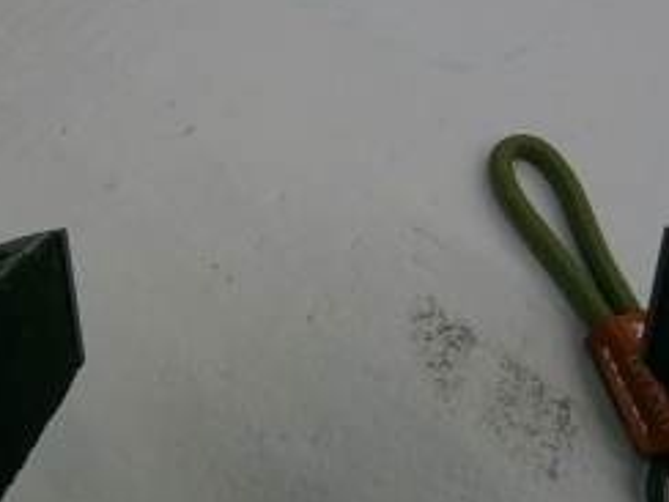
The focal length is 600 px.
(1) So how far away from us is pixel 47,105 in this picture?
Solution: 20.8 centimeters.
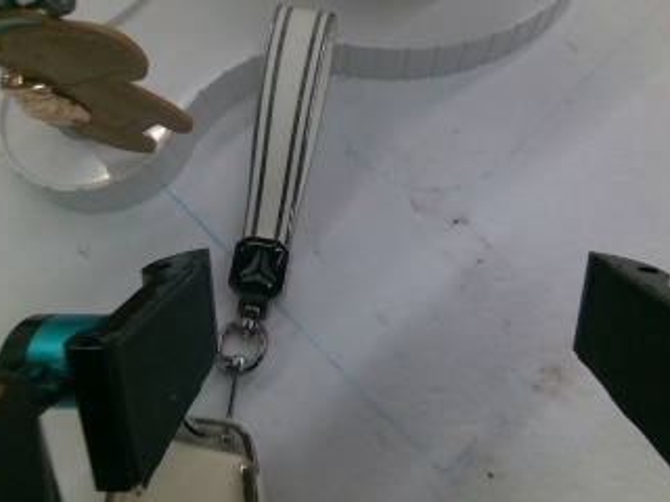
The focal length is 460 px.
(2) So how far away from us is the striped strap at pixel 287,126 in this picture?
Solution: 13.2 centimeters.
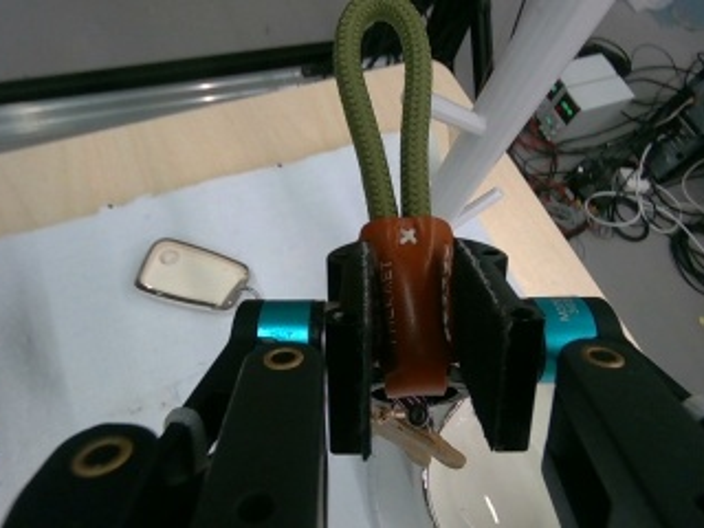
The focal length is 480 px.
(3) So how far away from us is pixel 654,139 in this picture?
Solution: 131.1 centimeters.
